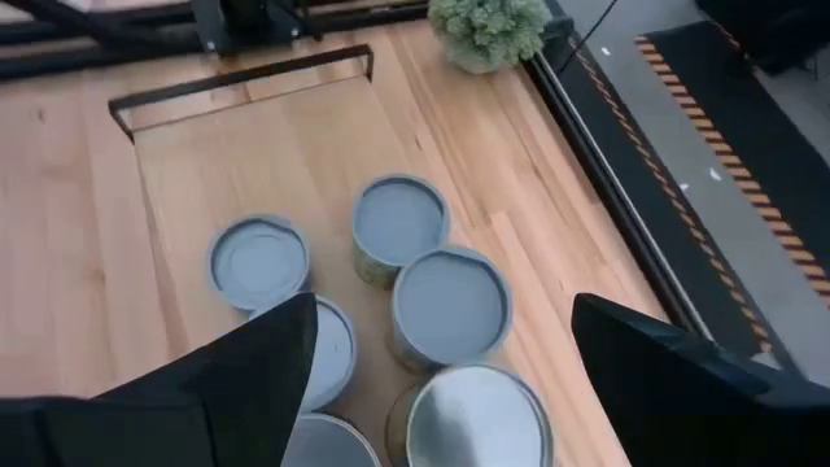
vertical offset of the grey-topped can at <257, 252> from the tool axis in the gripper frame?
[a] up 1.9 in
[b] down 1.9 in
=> [b] down 1.9 in
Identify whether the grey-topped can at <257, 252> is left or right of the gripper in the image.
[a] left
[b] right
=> [a] left
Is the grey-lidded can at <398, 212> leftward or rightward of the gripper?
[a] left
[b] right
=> [a] left
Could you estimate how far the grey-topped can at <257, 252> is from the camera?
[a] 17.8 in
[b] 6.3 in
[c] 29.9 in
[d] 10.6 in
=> [d] 10.6 in
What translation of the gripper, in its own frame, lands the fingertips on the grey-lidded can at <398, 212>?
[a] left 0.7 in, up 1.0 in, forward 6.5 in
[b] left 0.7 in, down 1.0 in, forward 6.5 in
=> [b] left 0.7 in, down 1.0 in, forward 6.5 in
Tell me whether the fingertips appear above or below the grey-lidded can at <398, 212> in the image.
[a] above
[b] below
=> [b] below
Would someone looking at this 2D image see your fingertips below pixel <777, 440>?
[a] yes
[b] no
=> [b] no
